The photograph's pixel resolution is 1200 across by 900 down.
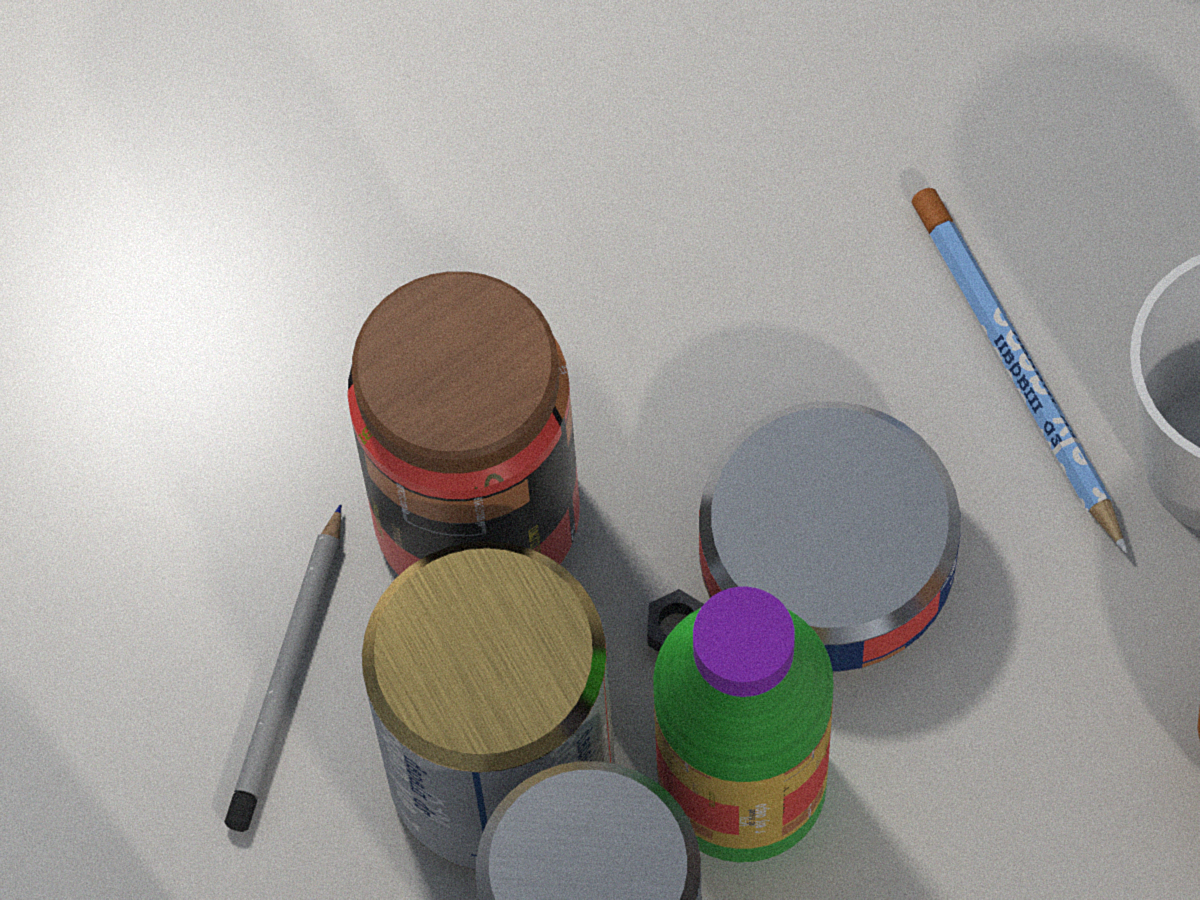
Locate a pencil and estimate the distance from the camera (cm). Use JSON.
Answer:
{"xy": [1017, 361], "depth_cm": 139.9}

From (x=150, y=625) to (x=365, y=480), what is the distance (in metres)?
0.10

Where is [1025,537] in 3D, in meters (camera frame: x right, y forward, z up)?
(0.141, 1.384, -0.029)

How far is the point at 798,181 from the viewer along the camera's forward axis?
1438 mm

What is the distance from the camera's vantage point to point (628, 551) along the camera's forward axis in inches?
54.57

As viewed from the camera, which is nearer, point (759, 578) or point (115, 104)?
point (759, 578)

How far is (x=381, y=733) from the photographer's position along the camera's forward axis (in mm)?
1270

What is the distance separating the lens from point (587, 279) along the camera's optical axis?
1.43 m

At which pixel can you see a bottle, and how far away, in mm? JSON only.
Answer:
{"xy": [744, 724], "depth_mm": 1244}

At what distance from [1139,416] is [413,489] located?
0.778 feet

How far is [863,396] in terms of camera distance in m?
1.41

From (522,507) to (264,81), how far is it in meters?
0.23

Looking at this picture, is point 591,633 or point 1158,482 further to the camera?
point 1158,482

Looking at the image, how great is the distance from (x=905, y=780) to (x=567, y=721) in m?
0.15

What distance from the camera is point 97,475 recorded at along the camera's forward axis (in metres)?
1.40

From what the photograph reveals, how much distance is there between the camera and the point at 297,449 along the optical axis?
4.606ft

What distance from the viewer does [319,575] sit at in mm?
1377

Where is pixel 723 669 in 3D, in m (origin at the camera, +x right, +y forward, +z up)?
(0.036, 1.223, -0.064)
